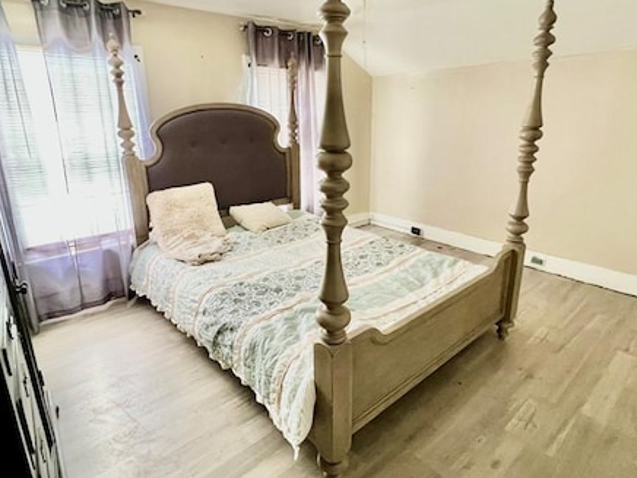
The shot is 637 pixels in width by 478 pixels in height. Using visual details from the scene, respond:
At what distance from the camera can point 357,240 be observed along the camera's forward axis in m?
2.99

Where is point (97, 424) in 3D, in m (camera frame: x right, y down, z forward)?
(-1.11, 0.92, 1.96)

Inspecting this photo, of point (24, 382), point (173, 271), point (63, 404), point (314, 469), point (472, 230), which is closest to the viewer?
point (24, 382)

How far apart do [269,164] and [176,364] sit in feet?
6.40

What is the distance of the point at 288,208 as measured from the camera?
3.80 metres

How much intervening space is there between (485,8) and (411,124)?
1622mm

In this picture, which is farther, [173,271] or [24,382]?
[173,271]

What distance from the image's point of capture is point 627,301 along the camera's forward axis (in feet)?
10.1

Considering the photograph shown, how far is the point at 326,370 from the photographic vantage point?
150cm

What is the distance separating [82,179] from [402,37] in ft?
10.1

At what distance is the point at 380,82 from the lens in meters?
4.54

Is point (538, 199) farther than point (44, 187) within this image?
Yes

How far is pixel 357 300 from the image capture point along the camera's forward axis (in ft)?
6.99

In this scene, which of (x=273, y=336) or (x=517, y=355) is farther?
(x=517, y=355)

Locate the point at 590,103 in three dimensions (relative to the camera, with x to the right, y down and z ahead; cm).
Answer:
(226, -113, 309)

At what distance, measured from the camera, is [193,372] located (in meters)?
2.32

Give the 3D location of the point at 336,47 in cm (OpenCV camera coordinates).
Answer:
(6, -60, 115)

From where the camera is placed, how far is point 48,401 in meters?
1.79

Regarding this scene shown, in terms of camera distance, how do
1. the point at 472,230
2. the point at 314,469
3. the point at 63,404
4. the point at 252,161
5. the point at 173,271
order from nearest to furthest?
the point at 314,469 → the point at 63,404 → the point at 173,271 → the point at 252,161 → the point at 472,230

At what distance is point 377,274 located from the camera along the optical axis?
244cm

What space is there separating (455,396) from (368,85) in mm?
3711

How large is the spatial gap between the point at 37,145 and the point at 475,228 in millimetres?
3947

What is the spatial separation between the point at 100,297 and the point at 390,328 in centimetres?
241
